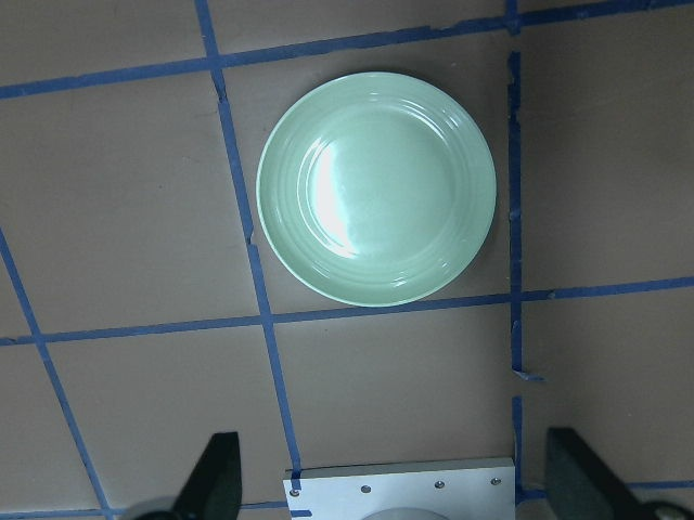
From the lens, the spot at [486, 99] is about forty-one centimetres away.
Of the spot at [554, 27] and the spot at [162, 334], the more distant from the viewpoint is the spot at [162, 334].
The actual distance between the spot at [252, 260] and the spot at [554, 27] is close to thirty-two centimetres.
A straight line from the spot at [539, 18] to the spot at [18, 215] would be forty-eight centimetres long.
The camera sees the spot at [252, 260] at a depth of forty-seven centimetres.
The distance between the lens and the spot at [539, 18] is thirty-eight centimetres.
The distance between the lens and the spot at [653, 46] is thirty-nine centimetres.
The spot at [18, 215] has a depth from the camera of forty-seven centimetres.
